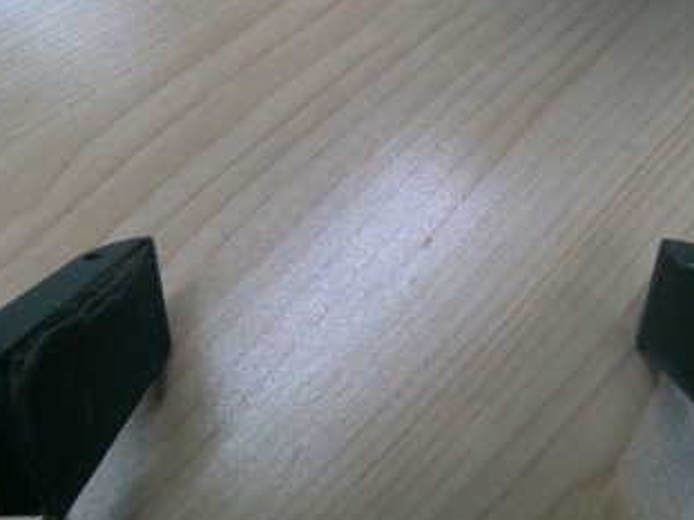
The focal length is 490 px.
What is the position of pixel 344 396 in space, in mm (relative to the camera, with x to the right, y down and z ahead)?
(0, 26, 94)

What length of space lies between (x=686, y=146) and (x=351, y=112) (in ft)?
0.27

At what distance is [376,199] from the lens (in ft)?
0.36

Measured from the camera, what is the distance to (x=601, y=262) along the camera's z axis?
0.10 m

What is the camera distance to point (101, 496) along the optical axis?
89mm

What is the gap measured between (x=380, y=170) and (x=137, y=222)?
0.183 ft

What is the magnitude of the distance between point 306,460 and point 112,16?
0.13 m

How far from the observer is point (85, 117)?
0.400 feet

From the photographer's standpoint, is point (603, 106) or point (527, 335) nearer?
point (527, 335)

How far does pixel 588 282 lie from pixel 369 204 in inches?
1.99

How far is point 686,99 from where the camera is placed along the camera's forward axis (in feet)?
0.39

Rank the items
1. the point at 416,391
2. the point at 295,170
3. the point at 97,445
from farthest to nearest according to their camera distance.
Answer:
the point at 295,170, the point at 416,391, the point at 97,445

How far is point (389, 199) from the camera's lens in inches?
4.35

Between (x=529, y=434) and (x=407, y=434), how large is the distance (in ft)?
0.08

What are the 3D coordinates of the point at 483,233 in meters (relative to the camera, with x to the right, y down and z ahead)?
(0.030, -0.006, 0.106)

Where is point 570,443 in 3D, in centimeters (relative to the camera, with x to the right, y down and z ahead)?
(4.2, 3.5, 8.9)

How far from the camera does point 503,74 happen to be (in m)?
0.12

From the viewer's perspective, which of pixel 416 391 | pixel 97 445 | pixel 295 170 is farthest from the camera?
pixel 295 170

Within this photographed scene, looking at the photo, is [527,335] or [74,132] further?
[74,132]

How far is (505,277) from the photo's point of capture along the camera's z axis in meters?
0.10

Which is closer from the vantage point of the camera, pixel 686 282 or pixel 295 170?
pixel 686 282

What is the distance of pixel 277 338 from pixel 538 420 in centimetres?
5.4

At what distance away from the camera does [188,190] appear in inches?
4.44
